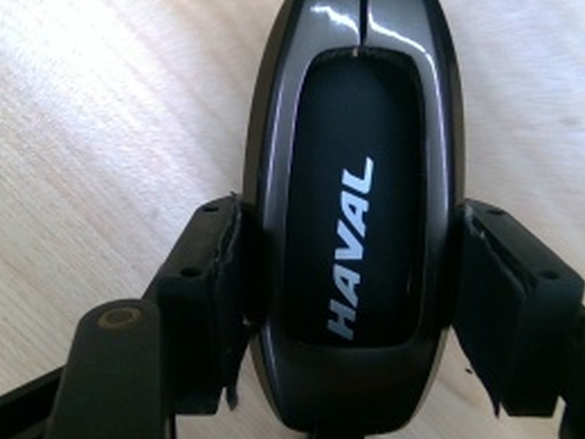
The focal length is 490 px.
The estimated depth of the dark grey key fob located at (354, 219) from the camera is 7.9 cm.
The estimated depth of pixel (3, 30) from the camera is 11.4 cm.
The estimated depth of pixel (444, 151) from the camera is 7.5 cm.
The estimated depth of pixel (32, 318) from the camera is 13.1 cm.
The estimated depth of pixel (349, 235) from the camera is 8.0 cm.
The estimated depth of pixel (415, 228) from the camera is 7.9 cm.
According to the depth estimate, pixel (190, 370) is 7.0 cm from the camera.
